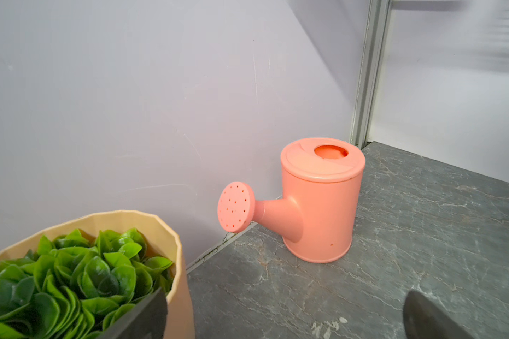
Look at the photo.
Query: Please report the left/right offset of the pink watering can near (320, 202) from the gripper. No need to be exact.
Result: right: 5cm
Query: Forward distance along the tool axis, fingertips to the pink watering can near (320, 202)? No need to be exact.
Result: ~15cm
